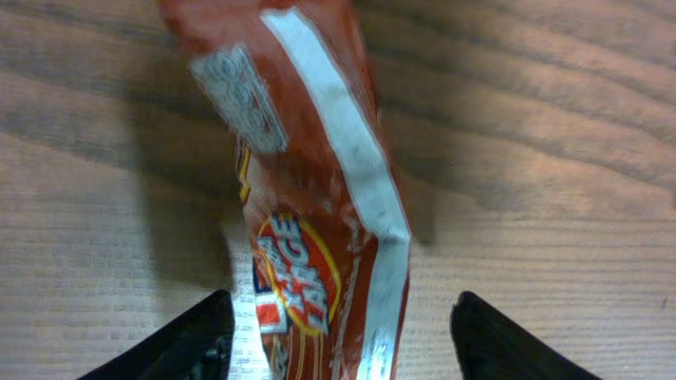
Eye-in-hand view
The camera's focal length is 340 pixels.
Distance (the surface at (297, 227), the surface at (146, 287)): 0.05 m
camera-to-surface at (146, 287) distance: 0.10 m
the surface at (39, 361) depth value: 0.10 m
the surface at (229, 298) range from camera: 0.10 m
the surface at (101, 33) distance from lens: 0.08 m
